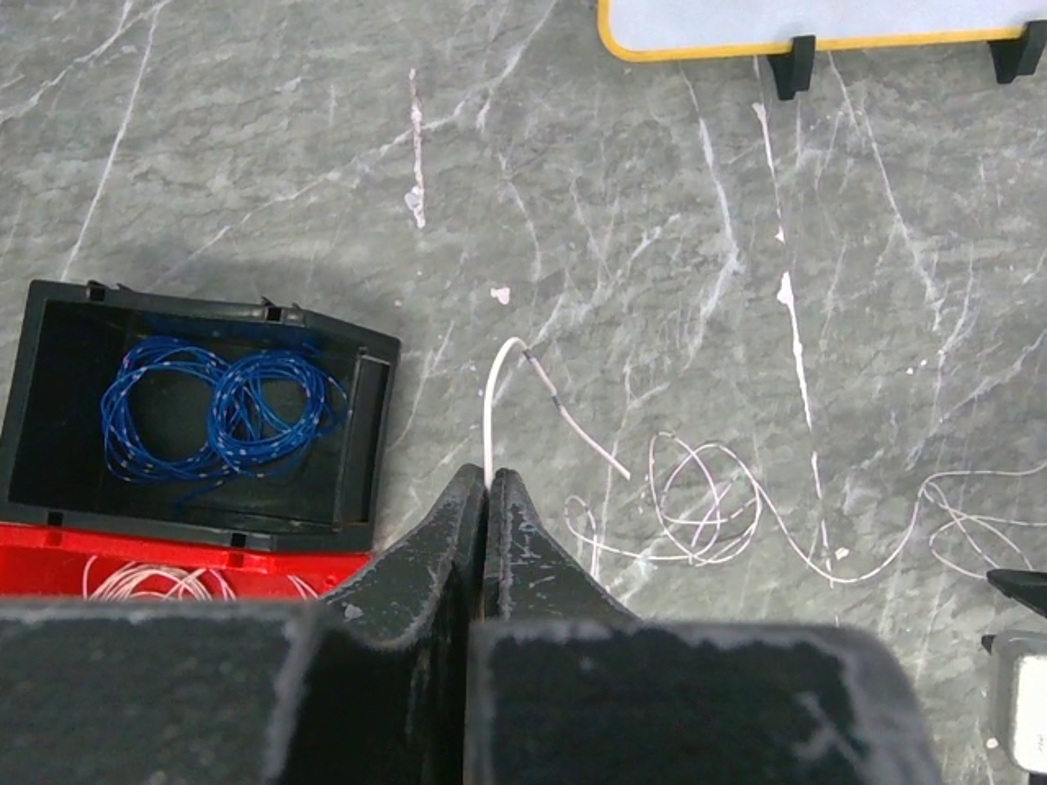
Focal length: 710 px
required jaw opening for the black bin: 0.118 m
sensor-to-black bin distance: 0.416 m
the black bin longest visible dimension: 0.184 m
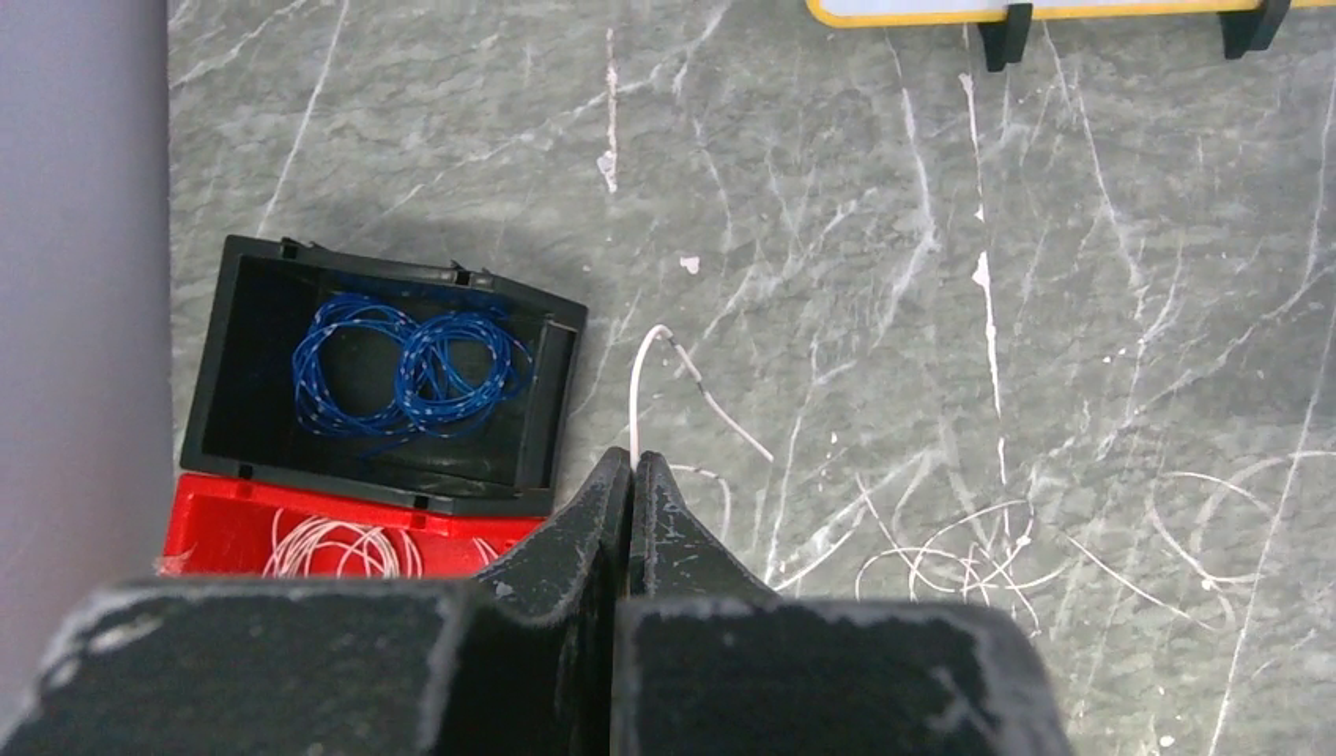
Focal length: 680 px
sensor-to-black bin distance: 0.408 m
